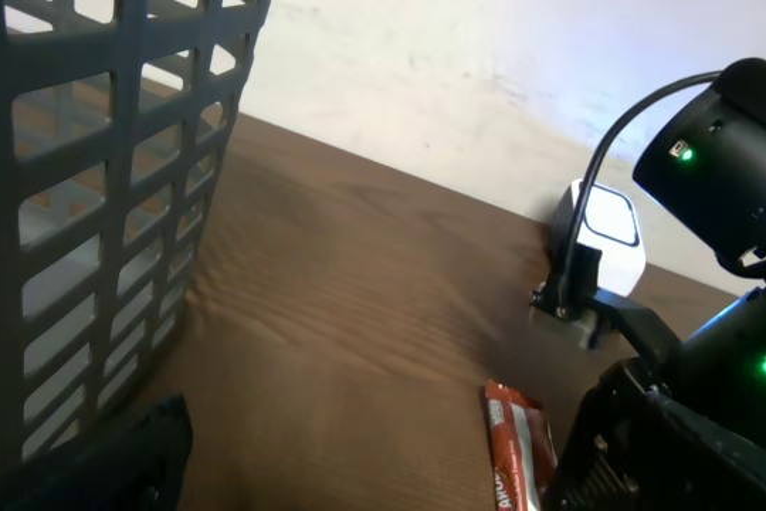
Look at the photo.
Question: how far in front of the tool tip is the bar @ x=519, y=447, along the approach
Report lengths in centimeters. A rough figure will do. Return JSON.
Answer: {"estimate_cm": 14}

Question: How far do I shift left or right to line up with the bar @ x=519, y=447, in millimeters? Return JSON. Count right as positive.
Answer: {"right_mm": 71}

